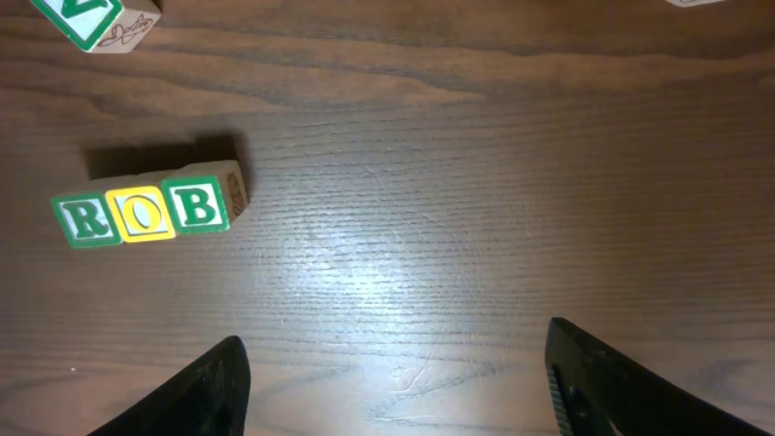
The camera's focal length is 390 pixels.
gap fingertips the cube at (206, 194):
14 cm
